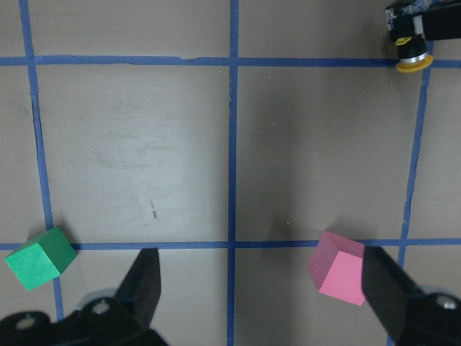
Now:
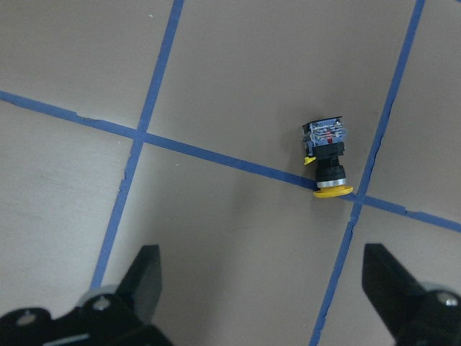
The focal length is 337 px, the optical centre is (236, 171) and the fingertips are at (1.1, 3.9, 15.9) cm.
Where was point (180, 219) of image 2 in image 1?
[282, 121]
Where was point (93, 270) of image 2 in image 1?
[227, 177]
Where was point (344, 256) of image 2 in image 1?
[423, 116]
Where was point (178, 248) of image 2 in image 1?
[286, 144]
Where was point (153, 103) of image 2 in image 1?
[236, 31]
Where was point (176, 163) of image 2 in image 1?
[268, 77]
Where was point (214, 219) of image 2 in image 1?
[309, 114]
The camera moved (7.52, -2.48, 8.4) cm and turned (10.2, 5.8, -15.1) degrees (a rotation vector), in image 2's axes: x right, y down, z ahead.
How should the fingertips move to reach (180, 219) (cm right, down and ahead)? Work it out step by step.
Same point in image 1: (282, 121)
Lens distortion: small
With the camera's turn undone = (282, 121) rotated by (-10.2, -5.8, 15.1) degrees = (251, 190)
Shift in x = 251 - 180 = 71 px
Pixels from centre = 251 - 236 = 15 px
Depth = (focal length · move right - pixels from centre · move ahead) / shift = (337 · 7.52 - 15 · 8.4) / 71 = (2534.24 - 126) / 71 = 2408.24 / 71 = 33.9 cm
Right of the camera = (x - centre x) · depth / focal length = (180 - 236) · 33.9 / 337 = -5.6 cm
Down from the camera = (y - centre y) · depth / focal length = (219 - 171) · 33.9 / 337 = 4.8 cm
Offset = (right, down, depth) - fingertips = (-5.6, 4.8, 33.9) - (1.1, 3.9, 15.9) = (-6.7, 0.9, 18.0) cm
Between the fingers? no
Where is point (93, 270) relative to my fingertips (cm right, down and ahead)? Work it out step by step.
Same point in image 1: (227, 177)
Lens distortion: small
With the camera's turn undone = (227, 177) rotated by (-10.2, -5.8, 15.1) degrees = (183, 230)
Shift in x = 183 - 93 = 90 px
Pixels from centre = 183 - 236 = -53 px
Depth = (focal length · move right - pixels from centre · move ahead) / shift = (337 · 7.52 - (-53) · 8.4) / 90 = (2534.24 - (-445.2)) / 90 = 2979.44 / 90 = 33.1 cm
Right of the camera = (x - centre x) · depth / focal length = (93 - 236) · 33.1 / 337 = -14.0 cm
Down from the camera = (y - centre y) · depth / focal length = (270 - 171) · 33.1 / 337 = 9.7 cm
Offset = (right, down, depth) - fingertips = (-14.0, 9.7, 33.1) - (1.1, 3.9, 15.9) = (-15.1, 5.8, 17.2) cm
Between the fingers? no
